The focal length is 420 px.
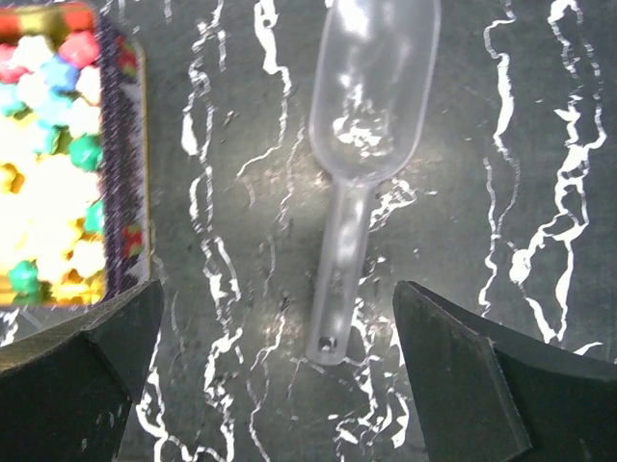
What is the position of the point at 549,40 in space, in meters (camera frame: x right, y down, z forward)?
(0.145, -0.114, 0.259)

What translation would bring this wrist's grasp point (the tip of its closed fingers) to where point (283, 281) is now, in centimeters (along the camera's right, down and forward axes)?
(-0.5, 1.3, 12.5)

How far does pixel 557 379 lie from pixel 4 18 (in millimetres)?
321

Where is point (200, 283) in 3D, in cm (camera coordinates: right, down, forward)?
(-7.3, 3.5, 27.7)

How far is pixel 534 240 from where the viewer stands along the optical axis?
0.265 metres

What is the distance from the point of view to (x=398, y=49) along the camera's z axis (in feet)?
0.864

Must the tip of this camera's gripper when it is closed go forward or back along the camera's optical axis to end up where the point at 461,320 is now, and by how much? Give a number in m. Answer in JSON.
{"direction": "back", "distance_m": 0.045}

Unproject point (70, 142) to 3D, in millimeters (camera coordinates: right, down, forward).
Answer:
(-160, -59, 270)

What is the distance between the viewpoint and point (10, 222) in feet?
0.911

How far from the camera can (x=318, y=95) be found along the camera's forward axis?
26.6 cm

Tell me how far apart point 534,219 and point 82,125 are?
28.9 cm

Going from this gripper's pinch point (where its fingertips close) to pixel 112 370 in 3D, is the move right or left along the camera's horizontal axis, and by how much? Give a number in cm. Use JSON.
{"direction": "left", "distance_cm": 3.9}

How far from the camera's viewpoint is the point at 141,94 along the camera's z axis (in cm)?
26.5

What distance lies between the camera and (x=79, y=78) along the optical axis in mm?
259

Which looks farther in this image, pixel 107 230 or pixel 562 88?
pixel 562 88

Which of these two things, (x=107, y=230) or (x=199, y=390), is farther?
(x=199, y=390)

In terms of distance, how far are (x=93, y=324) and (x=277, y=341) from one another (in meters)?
0.189

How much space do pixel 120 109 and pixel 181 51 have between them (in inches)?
2.42

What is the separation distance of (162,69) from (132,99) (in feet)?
0.109

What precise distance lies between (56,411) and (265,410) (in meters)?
0.221

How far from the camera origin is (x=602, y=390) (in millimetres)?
55

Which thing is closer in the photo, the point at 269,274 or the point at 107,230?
the point at 107,230

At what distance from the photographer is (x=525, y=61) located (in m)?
0.260

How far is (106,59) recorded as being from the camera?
226 mm

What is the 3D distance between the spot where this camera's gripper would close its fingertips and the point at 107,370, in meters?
0.064
